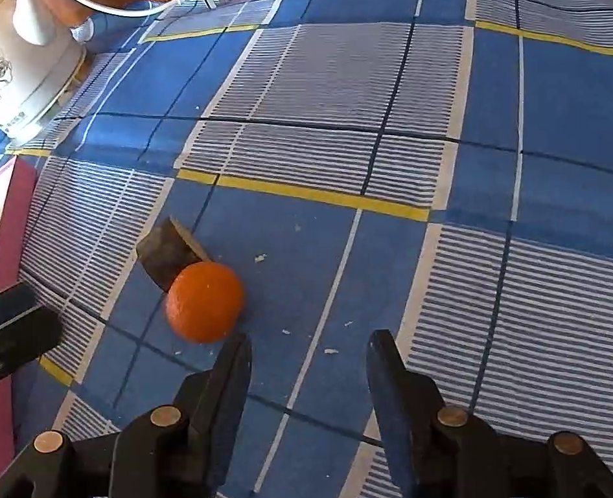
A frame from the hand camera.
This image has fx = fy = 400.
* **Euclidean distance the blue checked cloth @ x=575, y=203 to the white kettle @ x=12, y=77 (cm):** 49.9
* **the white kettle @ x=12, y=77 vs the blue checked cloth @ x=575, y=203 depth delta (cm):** 14.7
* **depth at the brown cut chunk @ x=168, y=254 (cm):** 19.1
